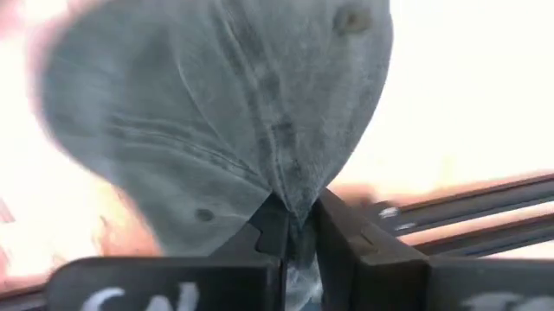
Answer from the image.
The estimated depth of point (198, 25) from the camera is 17.6 centimeters.
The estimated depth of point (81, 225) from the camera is 24.2 centimeters.
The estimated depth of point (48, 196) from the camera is 23.0 centimeters.
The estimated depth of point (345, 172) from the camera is 26.7 centimeters.
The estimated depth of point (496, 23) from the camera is 24.6 centimeters.
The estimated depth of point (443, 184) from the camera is 29.4 centimeters.
